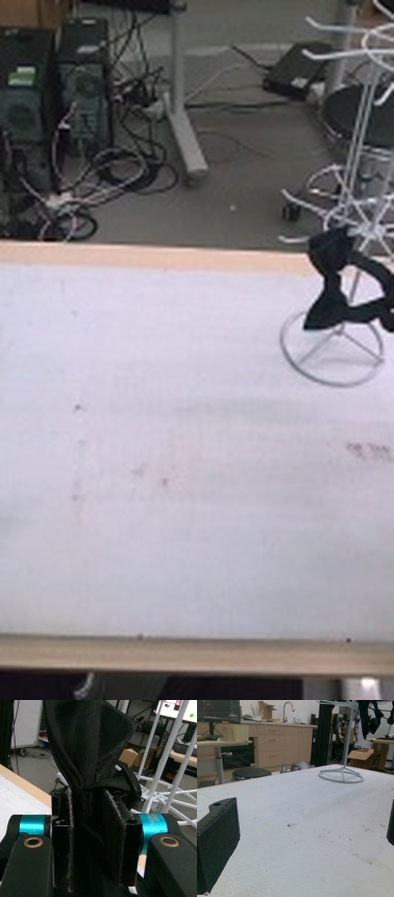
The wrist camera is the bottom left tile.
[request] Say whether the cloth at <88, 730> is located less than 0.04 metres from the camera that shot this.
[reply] no
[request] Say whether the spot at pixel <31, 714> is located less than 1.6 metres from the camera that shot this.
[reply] no
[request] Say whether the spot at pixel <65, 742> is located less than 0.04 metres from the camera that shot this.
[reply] no
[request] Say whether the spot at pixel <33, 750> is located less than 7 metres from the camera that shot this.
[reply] yes
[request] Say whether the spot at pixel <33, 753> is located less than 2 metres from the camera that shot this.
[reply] no
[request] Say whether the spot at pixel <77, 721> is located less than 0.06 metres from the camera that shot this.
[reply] no
